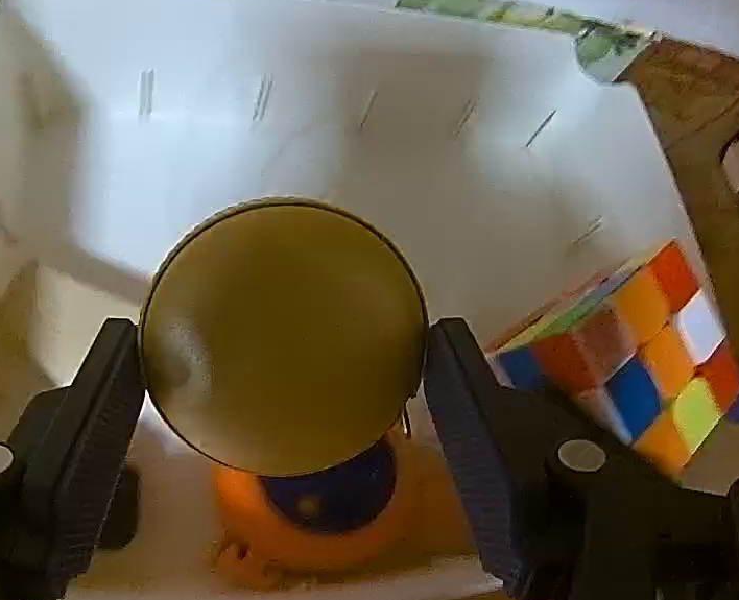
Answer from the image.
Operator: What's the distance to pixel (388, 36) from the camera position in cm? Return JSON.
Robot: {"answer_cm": 28.2}
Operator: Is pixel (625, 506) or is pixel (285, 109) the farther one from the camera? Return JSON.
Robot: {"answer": "pixel (285, 109)"}
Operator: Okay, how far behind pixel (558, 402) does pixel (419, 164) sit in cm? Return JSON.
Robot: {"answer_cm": 18.4}
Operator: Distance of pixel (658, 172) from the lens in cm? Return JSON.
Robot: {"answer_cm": 29.0}
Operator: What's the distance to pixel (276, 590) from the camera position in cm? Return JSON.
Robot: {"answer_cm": 22.1}
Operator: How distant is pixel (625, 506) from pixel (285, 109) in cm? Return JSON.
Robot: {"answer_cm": 28.3}
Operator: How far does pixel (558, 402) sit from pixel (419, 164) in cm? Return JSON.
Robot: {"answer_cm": 21.1}
